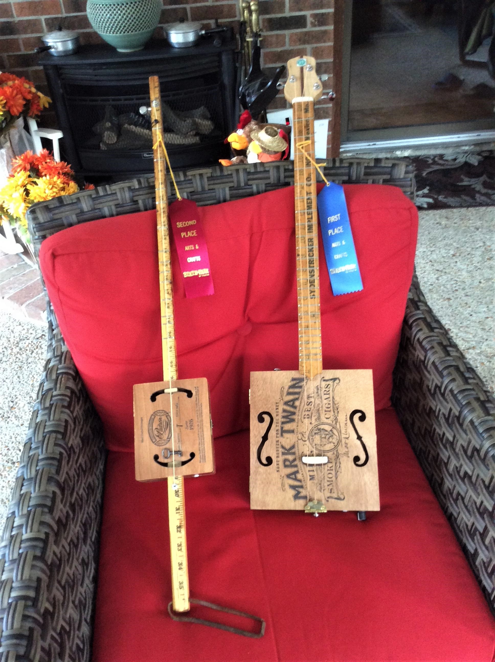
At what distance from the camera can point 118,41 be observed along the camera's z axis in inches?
80.3

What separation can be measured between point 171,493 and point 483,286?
1787 millimetres

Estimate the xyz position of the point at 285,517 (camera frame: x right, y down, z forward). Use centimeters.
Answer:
(7, 35, 94)

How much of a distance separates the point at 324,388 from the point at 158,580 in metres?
0.45

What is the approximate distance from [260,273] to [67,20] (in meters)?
2.02

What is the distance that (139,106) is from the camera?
2.29m

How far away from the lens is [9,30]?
2270 millimetres

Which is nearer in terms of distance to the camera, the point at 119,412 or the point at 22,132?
the point at 119,412

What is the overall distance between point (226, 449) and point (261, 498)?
0.55 feet

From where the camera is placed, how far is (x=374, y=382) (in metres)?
1.09

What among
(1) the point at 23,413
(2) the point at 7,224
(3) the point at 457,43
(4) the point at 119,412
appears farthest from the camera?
(3) the point at 457,43

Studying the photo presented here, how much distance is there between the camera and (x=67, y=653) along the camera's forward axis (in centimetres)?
71

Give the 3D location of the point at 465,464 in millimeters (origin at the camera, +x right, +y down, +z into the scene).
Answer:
(382, 233, 871)

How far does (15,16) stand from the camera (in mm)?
2244

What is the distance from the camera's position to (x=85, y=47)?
87.7 inches

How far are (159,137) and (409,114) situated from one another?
288 cm

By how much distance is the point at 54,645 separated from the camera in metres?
0.68

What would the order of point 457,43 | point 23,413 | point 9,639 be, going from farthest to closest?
1. point 457,43
2. point 23,413
3. point 9,639

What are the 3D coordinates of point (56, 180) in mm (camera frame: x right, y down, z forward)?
(-600, -473, 1566)

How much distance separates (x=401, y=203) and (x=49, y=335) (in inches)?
30.3

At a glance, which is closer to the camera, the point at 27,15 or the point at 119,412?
the point at 119,412

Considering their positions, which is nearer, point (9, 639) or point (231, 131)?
point (9, 639)

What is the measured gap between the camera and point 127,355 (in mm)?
960
